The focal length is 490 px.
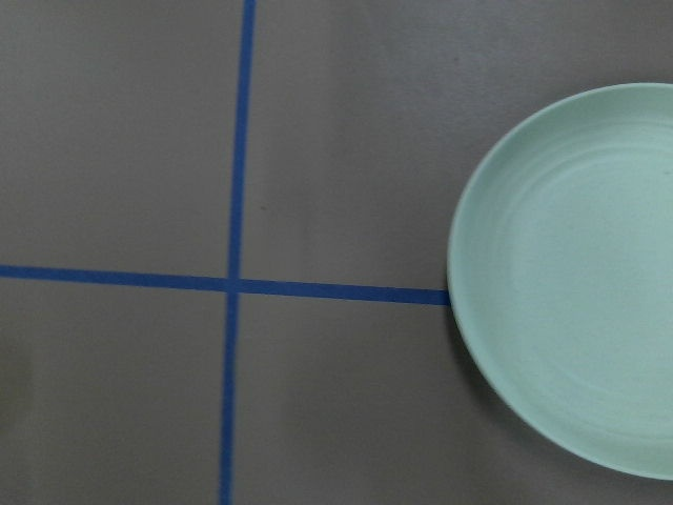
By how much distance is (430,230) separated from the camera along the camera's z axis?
331 millimetres

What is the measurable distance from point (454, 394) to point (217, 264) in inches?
7.44

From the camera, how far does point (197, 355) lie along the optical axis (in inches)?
13.90

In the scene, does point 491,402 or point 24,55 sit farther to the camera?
point 24,55

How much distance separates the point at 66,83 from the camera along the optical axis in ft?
1.270

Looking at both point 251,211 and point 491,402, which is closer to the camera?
point 491,402

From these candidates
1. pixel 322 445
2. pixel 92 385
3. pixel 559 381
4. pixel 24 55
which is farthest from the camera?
pixel 24 55

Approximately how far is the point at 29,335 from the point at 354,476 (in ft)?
0.884

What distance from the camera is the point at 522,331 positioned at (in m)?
0.310

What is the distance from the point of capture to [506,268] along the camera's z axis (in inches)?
12.38

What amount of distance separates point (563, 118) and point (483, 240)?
3.63 inches

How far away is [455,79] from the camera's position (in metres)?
0.336

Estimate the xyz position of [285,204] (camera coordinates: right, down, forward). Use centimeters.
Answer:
(-3.7, -3.3, 35.0)

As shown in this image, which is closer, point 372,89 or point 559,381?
point 559,381

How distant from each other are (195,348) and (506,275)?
22.4cm

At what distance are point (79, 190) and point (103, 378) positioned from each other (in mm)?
145

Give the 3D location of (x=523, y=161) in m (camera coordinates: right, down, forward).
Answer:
(0.120, -0.058, 0.313)

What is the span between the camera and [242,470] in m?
0.341

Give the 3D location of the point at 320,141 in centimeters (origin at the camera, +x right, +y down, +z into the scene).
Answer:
(-1.2, -7.9, 34.9)

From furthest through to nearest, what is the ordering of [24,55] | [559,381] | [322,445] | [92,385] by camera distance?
[24,55] → [92,385] → [322,445] → [559,381]

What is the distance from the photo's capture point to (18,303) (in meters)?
0.380

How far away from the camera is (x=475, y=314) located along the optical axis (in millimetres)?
310

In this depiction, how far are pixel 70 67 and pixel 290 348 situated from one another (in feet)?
0.935
